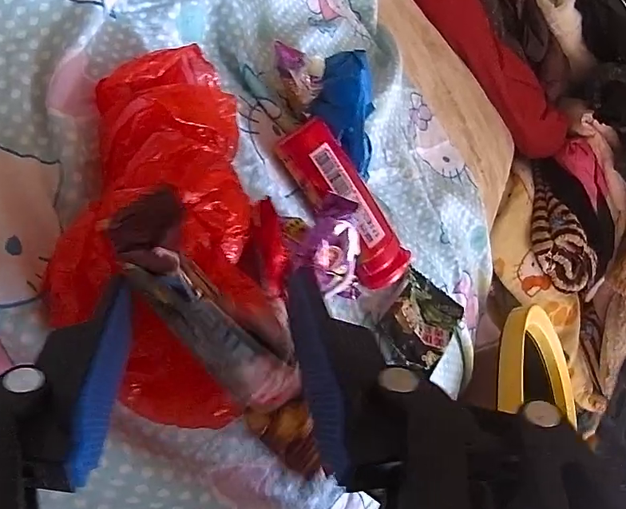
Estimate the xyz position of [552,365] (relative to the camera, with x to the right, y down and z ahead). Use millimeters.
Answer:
(283, 136, 516)

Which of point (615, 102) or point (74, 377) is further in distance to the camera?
point (615, 102)

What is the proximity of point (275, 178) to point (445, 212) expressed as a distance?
182 millimetres

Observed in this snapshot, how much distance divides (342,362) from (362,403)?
11mm

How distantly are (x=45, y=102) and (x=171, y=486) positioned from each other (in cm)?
13.3

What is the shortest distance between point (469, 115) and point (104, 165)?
594 mm

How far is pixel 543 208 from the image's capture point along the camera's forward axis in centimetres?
92.7

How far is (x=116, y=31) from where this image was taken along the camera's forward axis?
0.18 m

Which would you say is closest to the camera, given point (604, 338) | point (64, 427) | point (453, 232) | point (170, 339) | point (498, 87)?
point (64, 427)

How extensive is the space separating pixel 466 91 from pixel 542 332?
1.259 ft

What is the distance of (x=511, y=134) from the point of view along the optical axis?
2.873 ft

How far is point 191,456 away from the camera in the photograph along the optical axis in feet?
0.49

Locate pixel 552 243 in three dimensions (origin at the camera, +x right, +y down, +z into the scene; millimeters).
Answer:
(477, -4, 895)

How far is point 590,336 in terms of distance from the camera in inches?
38.06

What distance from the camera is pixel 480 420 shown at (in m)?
0.08

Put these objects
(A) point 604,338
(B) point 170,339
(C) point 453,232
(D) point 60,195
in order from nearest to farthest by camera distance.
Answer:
(B) point 170,339
(D) point 60,195
(C) point 453,232
(A) point 604,338

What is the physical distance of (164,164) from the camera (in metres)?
0.14

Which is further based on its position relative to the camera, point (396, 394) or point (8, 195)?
point (8, 195)

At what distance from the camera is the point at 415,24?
64.8 cm

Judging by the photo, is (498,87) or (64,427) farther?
(498,87)

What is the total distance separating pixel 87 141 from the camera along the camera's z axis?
15.5 centimetres

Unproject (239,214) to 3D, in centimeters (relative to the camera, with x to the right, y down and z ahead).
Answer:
(-2.4, -1.3, 15.6)

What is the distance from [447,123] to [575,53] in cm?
58.2
